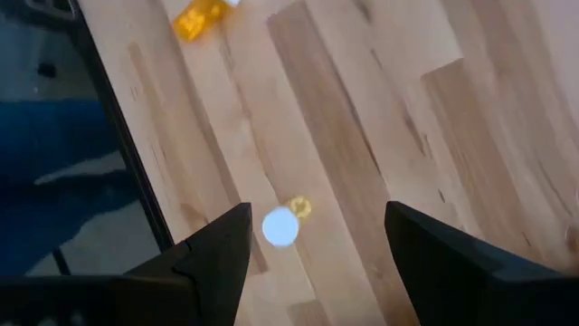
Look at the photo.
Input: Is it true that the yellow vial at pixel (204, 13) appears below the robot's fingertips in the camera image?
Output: no
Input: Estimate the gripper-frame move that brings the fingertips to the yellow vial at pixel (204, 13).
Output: 9.4 centimeters to the left, 9.0 centimeters up, 20.0 centimeters forward
